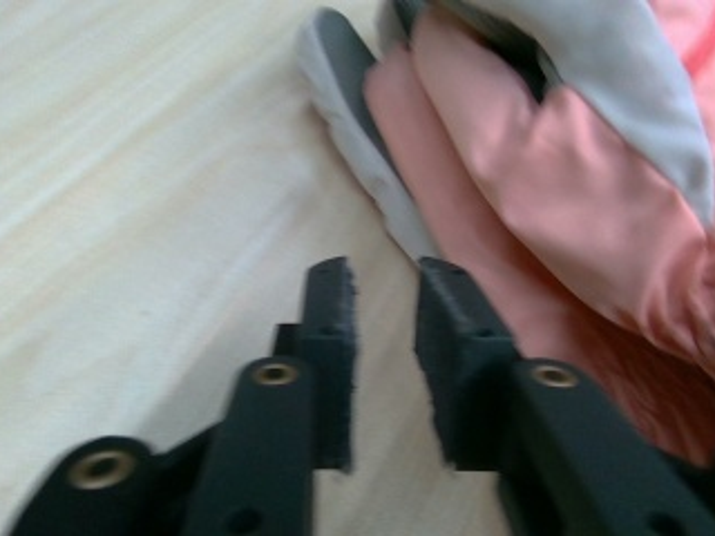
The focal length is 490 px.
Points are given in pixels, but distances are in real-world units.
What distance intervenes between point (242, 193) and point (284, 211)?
16mm

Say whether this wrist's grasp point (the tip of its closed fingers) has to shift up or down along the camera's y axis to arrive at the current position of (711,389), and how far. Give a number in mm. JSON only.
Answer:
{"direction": "down", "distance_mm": 20}

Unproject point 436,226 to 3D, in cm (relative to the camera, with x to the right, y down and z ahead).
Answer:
(2.3, -1.2, 14.2)

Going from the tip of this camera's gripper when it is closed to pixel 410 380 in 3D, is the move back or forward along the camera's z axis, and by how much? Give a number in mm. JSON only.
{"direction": "forward", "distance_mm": 30}

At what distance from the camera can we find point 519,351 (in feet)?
0.25

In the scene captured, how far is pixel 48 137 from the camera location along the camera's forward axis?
0.16 m

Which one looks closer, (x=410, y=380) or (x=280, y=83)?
(x=410, y=380)

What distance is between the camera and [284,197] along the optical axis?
16.5cm

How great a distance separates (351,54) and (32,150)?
4.39 inches

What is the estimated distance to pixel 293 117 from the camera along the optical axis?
0.18m

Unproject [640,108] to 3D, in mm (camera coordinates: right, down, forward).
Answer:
(56, -32, 97)

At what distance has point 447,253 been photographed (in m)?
0.14

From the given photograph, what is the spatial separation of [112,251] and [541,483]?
0.13 m

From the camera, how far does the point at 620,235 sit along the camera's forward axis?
3.93 inches

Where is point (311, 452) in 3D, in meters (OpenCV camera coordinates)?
(-0.006, 0.022, 0.058)

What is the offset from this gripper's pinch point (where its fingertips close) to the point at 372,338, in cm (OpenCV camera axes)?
(-0.2, 1.4, 3.4)

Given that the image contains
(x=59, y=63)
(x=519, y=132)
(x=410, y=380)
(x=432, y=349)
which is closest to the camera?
(x=432, y=349)

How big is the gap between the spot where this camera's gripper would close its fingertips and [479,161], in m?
0.04

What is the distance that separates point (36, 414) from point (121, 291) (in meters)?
0.04

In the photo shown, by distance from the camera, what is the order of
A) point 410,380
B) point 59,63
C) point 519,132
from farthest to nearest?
point 59,63, point 410,380, point 519,132

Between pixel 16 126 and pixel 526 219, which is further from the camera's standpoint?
pixel 16 126

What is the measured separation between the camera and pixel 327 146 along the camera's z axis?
0.18m

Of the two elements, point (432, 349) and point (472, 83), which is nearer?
point (432, 349)

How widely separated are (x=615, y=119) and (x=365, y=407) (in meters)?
0.09

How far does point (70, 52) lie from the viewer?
180mm

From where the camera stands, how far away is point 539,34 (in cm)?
10.5

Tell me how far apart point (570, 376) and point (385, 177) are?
0.315 ft
